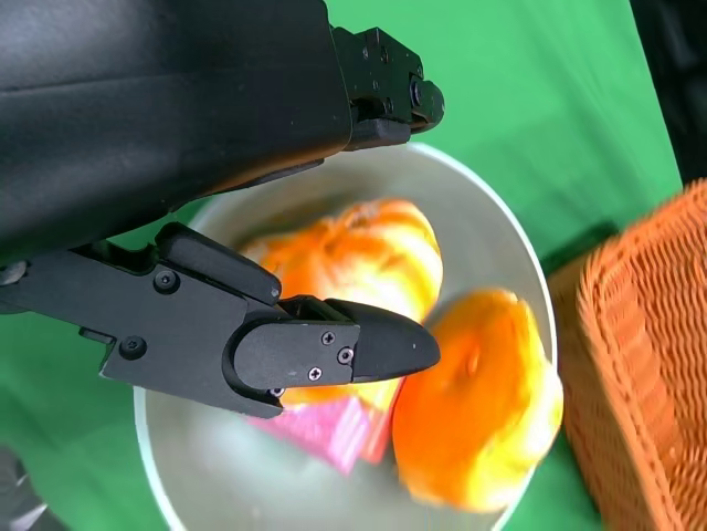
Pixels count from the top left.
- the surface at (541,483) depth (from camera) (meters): 0.350
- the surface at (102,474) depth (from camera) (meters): 0.216
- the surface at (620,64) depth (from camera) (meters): 0.409
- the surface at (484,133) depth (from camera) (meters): 0.347
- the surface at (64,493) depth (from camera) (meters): 0.209
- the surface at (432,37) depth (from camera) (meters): 0.327
